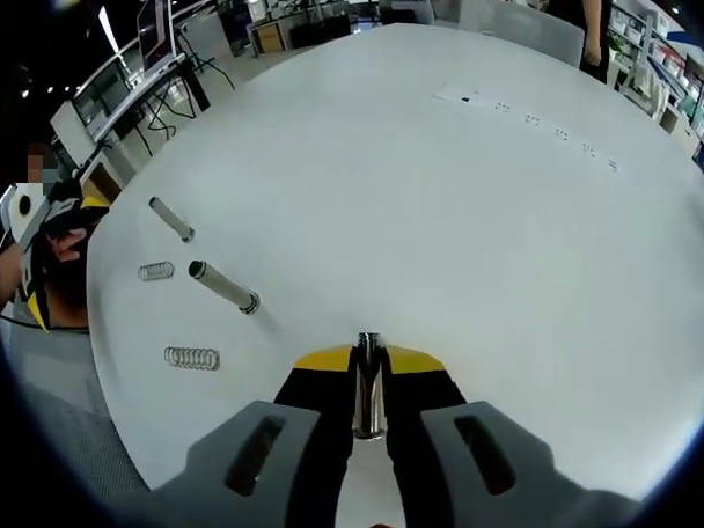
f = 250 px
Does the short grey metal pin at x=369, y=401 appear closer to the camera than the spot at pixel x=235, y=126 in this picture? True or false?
True.
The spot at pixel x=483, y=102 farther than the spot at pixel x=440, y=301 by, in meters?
0.118
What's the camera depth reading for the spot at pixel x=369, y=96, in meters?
0.291
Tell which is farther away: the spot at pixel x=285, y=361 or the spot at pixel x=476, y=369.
spot at pixel x=285, y=361
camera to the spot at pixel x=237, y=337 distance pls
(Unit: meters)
0.147
